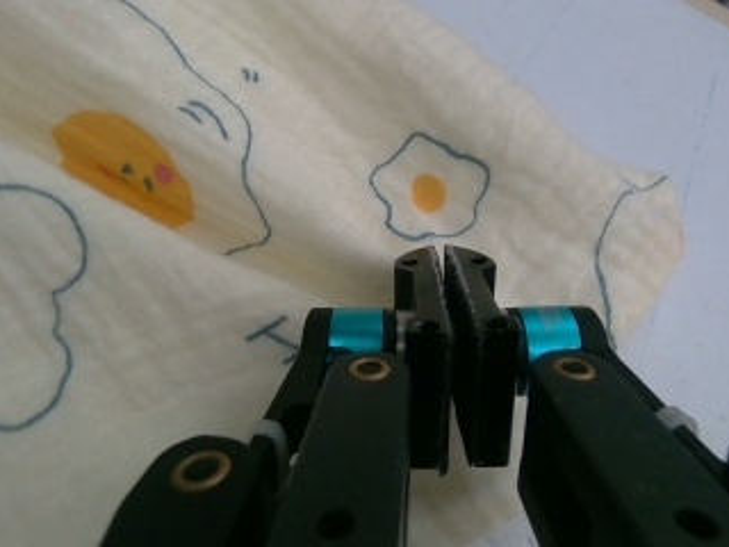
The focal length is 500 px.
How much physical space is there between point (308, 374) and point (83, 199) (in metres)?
0.058

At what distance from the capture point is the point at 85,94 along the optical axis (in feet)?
0.343

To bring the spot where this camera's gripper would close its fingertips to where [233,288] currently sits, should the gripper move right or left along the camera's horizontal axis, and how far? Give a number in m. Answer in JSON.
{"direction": "left", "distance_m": 0.039}

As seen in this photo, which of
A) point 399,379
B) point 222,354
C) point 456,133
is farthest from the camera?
point 456,133

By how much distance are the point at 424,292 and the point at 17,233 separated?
7.3 cm

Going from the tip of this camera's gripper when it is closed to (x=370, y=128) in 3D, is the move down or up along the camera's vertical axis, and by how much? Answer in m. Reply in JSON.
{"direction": "up", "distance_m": 0.045}

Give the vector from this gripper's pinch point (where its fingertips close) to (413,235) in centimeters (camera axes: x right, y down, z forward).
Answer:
(-0.3, -1.5, 0.2)

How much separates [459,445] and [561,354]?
0.033m

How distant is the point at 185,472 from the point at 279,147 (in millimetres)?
78

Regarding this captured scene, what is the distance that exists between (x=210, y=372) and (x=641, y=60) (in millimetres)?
211

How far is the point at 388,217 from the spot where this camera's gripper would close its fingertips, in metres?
0.022

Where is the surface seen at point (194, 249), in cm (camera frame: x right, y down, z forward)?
(-3.3, -0.5, 9.8)

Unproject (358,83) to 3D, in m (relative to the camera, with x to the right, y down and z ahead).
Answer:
(-0.001, -0.054, 0.140)

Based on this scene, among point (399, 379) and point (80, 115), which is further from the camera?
point (80, 115)

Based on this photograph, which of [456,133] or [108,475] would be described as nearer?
[108,475]

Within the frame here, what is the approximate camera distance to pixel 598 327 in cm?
8.0

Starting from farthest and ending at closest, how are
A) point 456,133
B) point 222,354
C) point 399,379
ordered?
point 456,133, point 222,354, point 399,379

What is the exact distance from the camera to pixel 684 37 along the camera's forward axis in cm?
21.8

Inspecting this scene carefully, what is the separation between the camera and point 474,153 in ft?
0.445

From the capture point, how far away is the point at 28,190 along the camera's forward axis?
0.311ft

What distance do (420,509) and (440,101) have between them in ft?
0.355

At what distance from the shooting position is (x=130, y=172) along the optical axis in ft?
0.336

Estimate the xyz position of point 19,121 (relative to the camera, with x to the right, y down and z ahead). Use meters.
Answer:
(-0.069, -0.030, 0.102)

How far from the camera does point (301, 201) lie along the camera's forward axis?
10.6 centimetres

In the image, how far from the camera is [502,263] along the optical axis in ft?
0.395

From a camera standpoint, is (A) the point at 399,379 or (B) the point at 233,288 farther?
(B) the point at 233,288

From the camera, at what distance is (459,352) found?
0.084 metres
